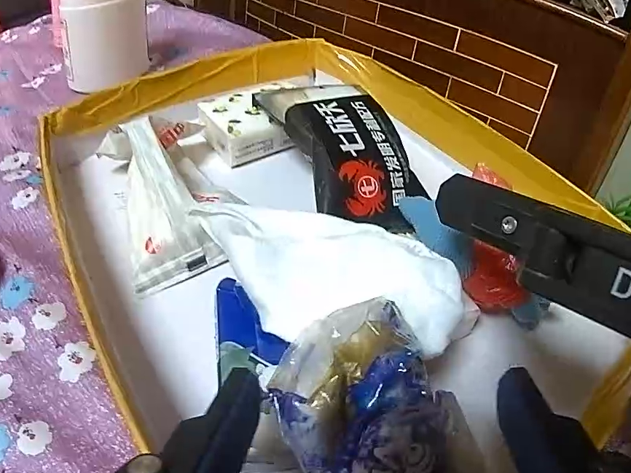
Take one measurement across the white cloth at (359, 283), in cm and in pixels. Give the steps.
Real size: about 8.3 cm
Opposite edges: (232, 268), (463, 296)
Size in the image = sqrt((463 - 232)^2 + (296 - 268)^2) = 233 px
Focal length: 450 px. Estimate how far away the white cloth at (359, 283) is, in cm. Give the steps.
Depth = focal length * real size / size in the image = 450 * 8.3 / 233 = 16.0 cm
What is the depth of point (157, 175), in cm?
20.0
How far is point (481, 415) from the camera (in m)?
0.172
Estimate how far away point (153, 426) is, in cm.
14.7
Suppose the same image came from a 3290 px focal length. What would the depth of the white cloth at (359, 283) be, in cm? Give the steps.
Depth = focal length * real size / size in the image = 3290 * 8.3 / 233 = 117.2 cm
